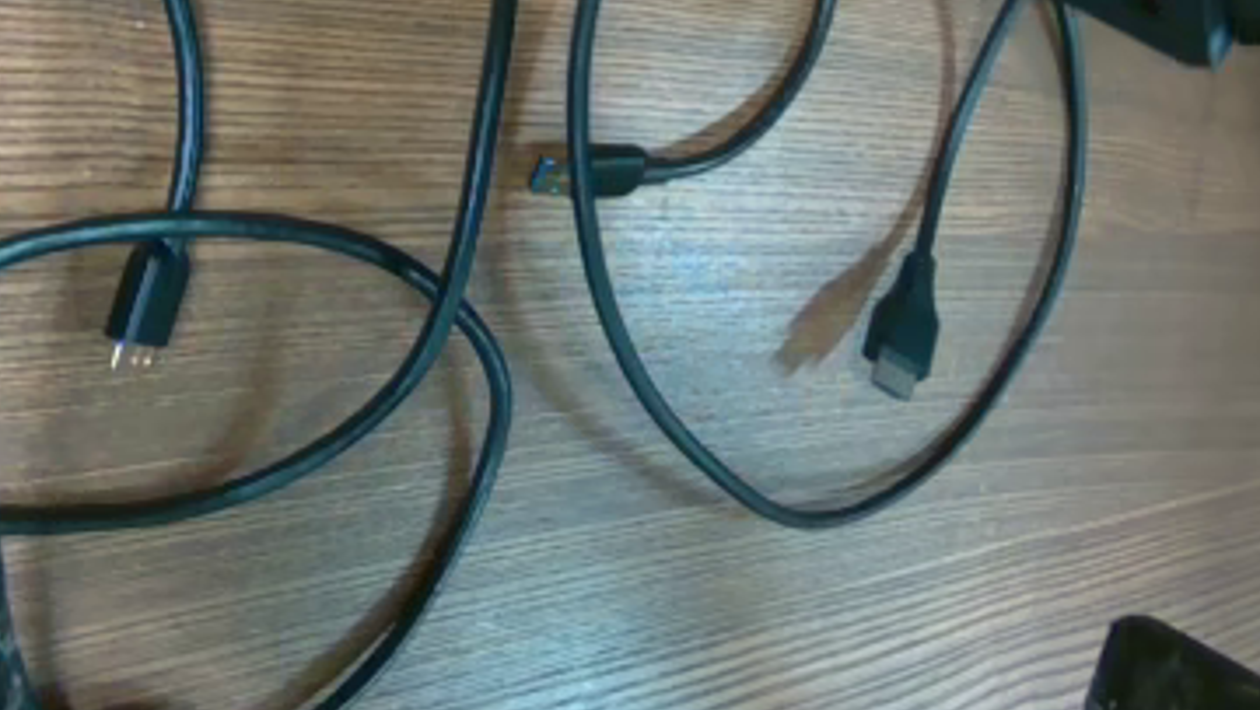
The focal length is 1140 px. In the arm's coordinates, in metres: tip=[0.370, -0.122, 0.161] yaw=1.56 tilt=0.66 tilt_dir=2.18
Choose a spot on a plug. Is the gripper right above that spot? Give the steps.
Plug: at (904, 323)
Going straight down, the gripper lands at: (125, 348)
Offset right in the picture: about 0.241 m
Offset up in the picture: about -0.012 m, after correcting for the viewing angle (in raw pixels, the point is above the landing spot)
Picture right, in the arm's axes = (cos(yaw), sin(yaw)) = (cos(1.56), sin(1.56)) = (0.011, 1.000)
Picture up, in the arm's axes = (-sin(yaw), cos(yaw)) = (-1.000, 0.011)
Move = offset right * picture right + offset up * picture up = 0.241 * (0.011, 1.000) + (-0.012) * (-1.000, 0.011) = (0.015, 0.241) m
Goal = tip + move = (0.370, -0.122) + (0.015, 0.241) = (0.385, 0.119) m
Distance to move = sqrt(0.015^2 + 0.241^2) = 0.241 m
Lined up (within 0.02 m)? 0.241 >= 0.02, so no
